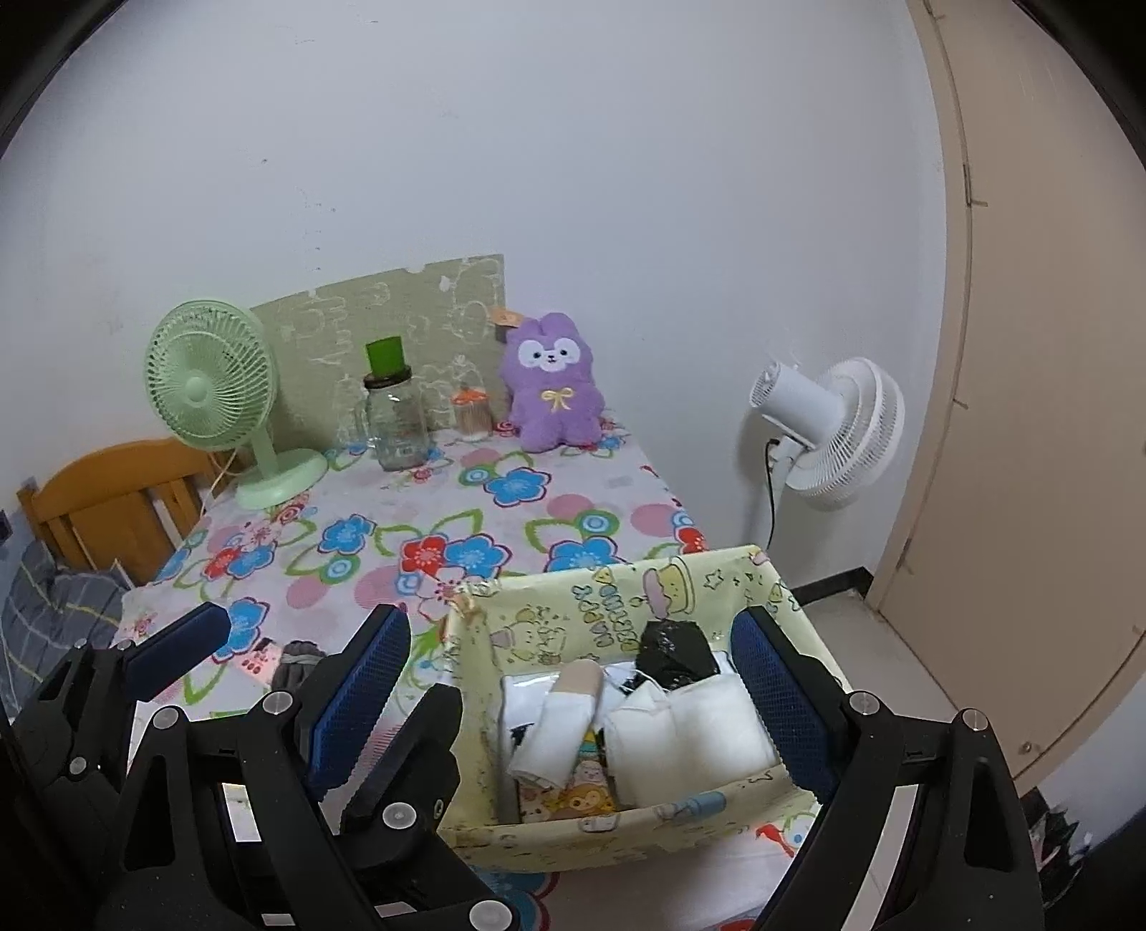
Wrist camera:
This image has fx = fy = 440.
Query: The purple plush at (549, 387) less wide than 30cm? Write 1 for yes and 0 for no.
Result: 1
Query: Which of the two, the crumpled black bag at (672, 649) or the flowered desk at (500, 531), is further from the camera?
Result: It's the flowered desk.
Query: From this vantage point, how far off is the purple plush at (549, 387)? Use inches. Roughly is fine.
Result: It's roughly 24in from the lens.
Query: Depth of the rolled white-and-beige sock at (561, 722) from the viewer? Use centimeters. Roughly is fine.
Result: Maybe 22cm.
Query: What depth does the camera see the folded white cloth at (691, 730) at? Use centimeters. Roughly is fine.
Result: Approximately 21cm.
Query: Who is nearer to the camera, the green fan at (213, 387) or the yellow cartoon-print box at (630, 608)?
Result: Pretty sure it's the yellow cartoon-print box.
